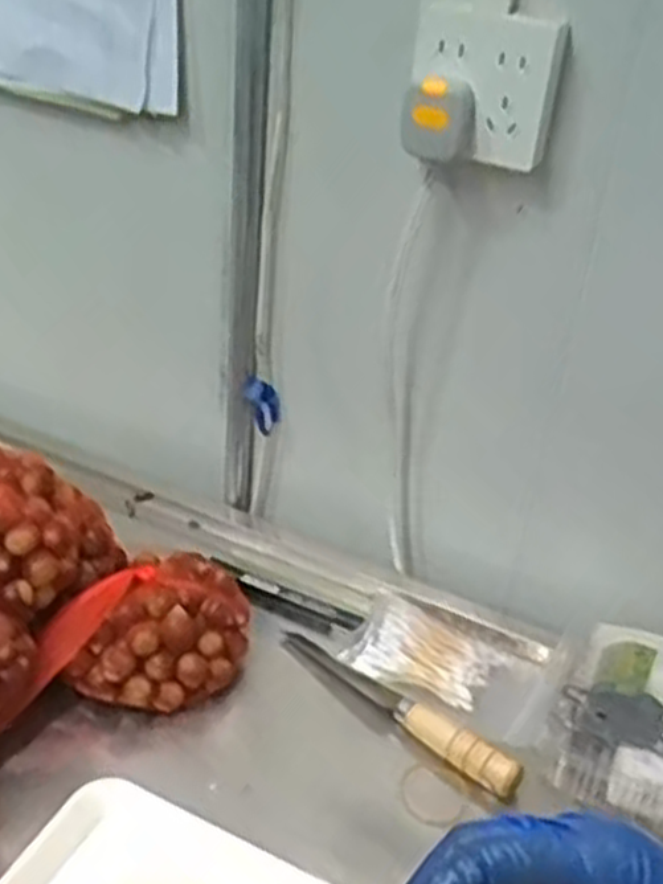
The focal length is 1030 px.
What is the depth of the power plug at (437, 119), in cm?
63.0
